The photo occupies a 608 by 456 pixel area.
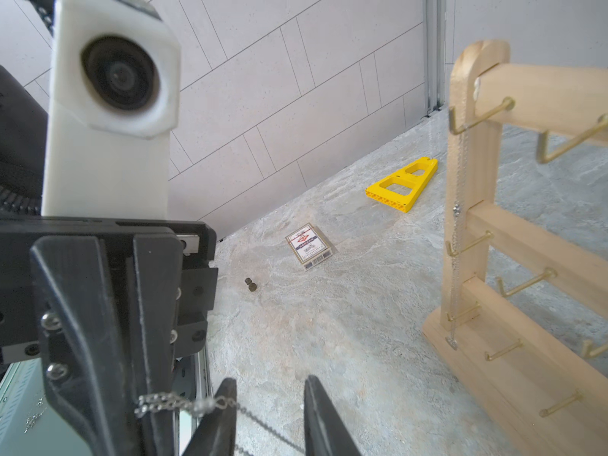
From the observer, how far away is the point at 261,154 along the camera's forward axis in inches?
26.01

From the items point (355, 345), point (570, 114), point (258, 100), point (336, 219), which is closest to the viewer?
point (570, 114)

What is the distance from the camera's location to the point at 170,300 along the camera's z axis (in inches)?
3.45

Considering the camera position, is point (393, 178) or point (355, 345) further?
point (393, 178)

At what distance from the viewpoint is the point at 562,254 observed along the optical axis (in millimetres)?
174

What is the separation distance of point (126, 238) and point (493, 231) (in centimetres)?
23.2

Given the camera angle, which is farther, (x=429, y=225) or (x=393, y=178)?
(x=393, y=178)

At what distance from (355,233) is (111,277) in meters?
0.447

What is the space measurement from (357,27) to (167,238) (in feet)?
2.196

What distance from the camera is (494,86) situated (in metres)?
0.153

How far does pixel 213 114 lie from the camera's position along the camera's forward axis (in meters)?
0.579

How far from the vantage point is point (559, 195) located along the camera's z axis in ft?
1.395

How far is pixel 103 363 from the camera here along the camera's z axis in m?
0.065

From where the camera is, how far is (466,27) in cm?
60.3

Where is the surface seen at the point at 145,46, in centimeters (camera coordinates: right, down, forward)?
(-5.0, -5.3, 7.7)

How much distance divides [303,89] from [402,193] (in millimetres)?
323

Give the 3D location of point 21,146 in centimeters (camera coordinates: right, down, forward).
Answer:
(-16.9, -4.6, 13.3)

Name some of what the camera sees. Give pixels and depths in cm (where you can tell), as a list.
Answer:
- stand (480,158): 19.3 cm
- necklace (188,404)
- free brass hook (578,137)
